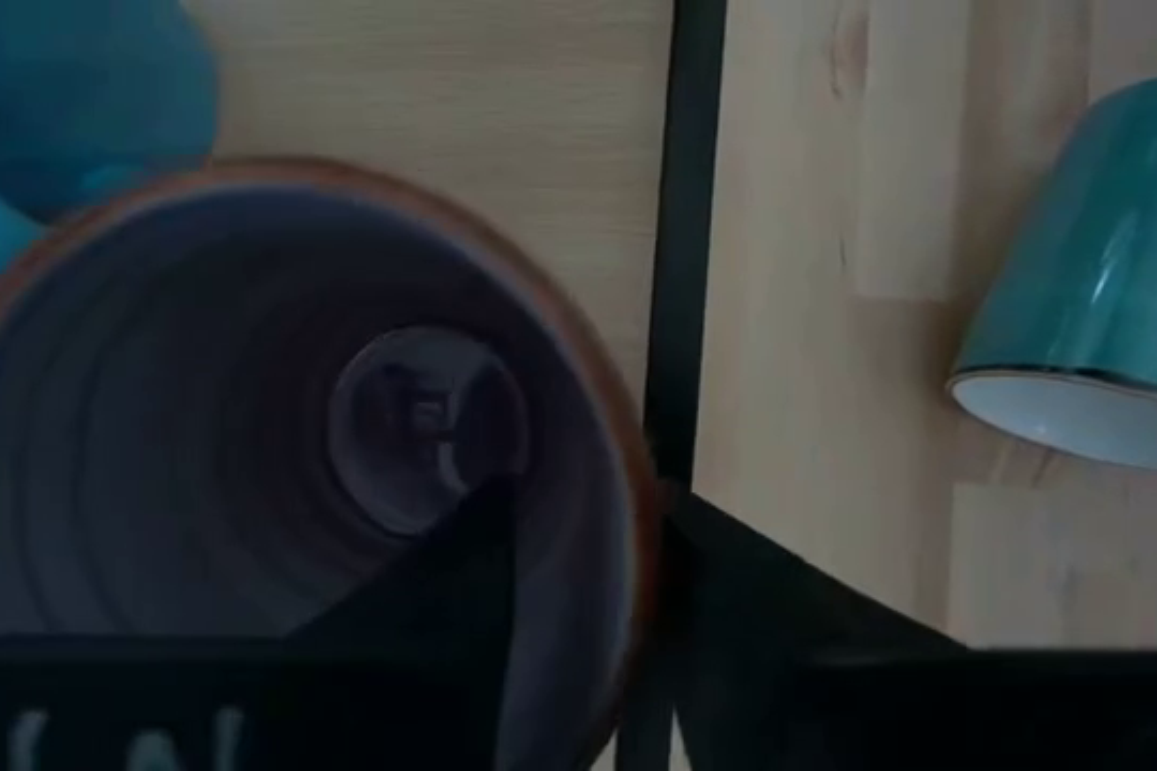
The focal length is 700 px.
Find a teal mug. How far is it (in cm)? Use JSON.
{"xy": [1080, 371], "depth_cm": 21.9}
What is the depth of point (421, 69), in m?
0.185
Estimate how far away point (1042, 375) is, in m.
0.229
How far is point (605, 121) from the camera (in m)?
0.178
